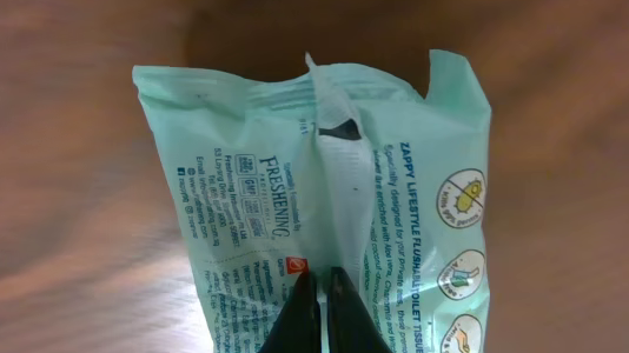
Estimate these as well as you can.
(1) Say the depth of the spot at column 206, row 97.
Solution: 3.4 inches
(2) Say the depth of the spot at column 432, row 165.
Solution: 3.4 inches
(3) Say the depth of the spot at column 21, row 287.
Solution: 4.3 inches
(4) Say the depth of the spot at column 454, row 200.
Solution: 3.5 inches
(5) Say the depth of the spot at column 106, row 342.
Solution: 4.5 inches
